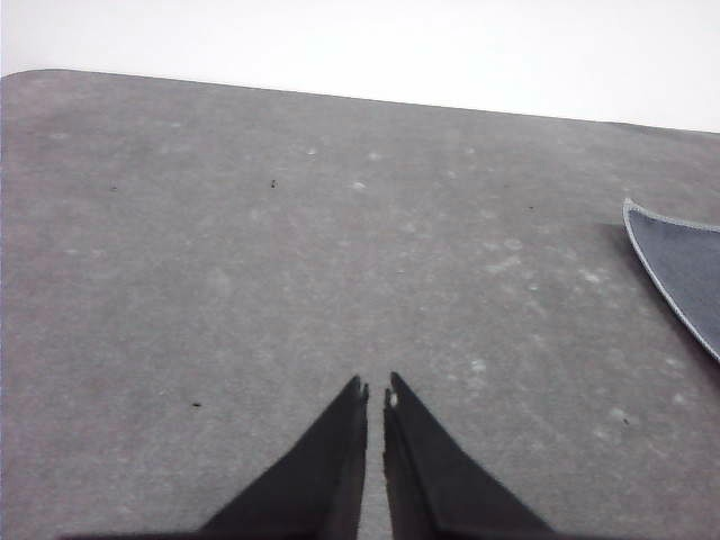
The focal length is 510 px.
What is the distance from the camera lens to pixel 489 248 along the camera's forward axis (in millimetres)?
411

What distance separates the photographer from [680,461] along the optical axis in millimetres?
256

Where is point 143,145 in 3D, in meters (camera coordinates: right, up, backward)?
(-0.224, 0.120, -0.499)

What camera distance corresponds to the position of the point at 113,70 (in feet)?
2.20

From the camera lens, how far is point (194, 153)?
497mm

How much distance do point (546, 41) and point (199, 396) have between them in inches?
24.88

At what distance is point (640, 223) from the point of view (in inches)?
17.37

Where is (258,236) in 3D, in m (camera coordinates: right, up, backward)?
(-0.088, 0.024, -0.385)

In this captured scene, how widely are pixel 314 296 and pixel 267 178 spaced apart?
0.593ft

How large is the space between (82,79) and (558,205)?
1.939ft

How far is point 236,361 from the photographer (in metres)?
0.28

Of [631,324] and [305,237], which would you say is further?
[305,237]

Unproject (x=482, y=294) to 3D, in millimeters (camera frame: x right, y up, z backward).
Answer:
(75, -18, -358)

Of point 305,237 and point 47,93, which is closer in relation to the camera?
point 305,237

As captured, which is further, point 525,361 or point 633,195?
point 633,195

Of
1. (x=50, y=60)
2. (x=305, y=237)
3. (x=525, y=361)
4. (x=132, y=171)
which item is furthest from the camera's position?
(x=50, y=60)

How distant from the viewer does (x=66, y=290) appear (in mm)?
310

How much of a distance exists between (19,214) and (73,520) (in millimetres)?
263

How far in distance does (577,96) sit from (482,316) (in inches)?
20.17

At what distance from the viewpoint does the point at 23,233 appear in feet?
1.16

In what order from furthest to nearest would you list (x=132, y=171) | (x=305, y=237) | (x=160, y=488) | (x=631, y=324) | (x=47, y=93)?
1. (x=47, y=93)
2. (x=132, y=171)
3. (x=305, y=237)
4. (x=631, y=324)
5. (x=160, y=488)

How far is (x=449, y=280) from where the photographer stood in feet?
1.20

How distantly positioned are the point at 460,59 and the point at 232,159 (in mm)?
355
